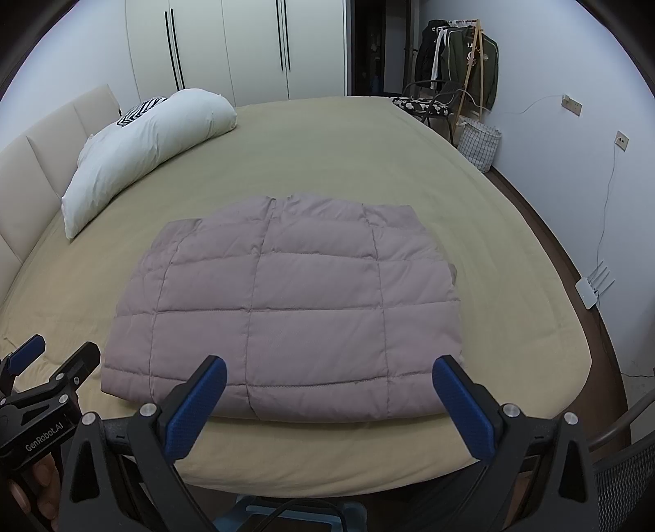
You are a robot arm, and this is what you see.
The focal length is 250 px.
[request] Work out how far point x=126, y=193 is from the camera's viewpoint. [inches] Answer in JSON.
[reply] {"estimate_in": 25.7}
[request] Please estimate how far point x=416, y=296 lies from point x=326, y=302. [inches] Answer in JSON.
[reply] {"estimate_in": 4.3}
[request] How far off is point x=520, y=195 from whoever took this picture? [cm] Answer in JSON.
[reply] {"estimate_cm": 152.6}
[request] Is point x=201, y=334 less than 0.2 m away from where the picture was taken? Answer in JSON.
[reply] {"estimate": false}
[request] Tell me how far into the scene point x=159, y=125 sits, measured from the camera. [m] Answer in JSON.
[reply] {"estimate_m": 0.640}
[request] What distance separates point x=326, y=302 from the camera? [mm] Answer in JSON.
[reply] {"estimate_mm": 292}
